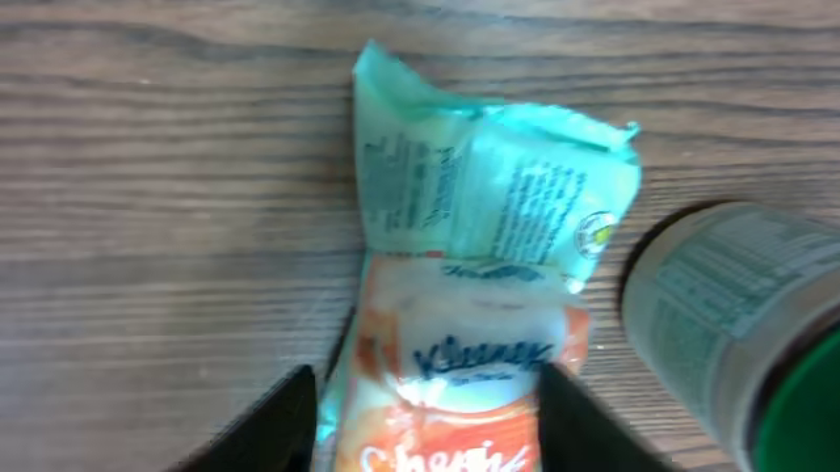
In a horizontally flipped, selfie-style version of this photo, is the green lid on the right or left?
left
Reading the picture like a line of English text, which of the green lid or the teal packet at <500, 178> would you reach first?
the teal packet
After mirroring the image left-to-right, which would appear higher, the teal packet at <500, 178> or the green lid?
the teal packet
